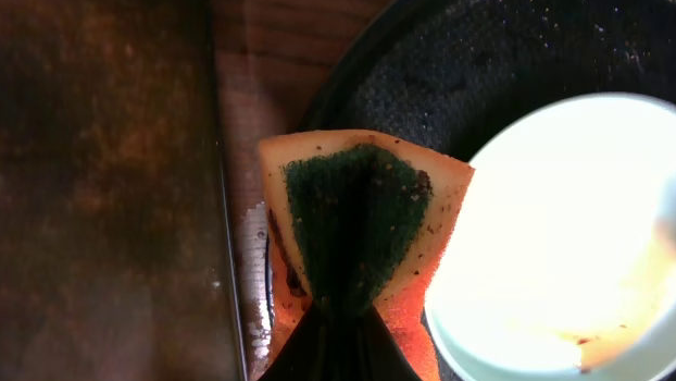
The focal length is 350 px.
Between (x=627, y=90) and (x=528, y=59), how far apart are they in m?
0.070

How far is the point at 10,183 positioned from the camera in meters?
0.171

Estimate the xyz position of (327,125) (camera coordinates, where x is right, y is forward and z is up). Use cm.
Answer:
(-0.6, 18.9, 3.4)

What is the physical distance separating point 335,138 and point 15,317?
0.209 metres

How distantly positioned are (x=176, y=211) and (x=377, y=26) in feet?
0.469

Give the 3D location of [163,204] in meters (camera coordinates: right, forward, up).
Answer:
(-0.091, 0.183, -0.007)

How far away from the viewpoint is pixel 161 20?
168 millimetres

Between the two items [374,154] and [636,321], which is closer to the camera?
[374,154]

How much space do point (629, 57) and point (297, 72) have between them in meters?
0.198

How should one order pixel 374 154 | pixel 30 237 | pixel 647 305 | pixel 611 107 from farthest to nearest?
pixel 647 305 → pixel 611 107 → pixel 30 237 → pixel 374 154

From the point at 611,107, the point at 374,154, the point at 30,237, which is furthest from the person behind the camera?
the point at 611,107

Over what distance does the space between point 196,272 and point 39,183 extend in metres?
0.087

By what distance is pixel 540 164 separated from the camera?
0.688 feet

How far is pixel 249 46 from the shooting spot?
17.7cm

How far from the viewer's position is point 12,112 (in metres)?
0.166

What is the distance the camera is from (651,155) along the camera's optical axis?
218 millimetres

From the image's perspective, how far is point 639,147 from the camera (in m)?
0.216

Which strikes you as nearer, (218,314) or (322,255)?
(322,255)

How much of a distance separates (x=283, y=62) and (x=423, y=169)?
12.4cm

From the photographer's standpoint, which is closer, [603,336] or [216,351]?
[216,351]

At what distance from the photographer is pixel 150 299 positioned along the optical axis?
0.627 feet

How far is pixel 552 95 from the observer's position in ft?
0.672

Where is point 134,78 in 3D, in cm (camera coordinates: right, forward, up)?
(-9.9, 17.1, 5.4)
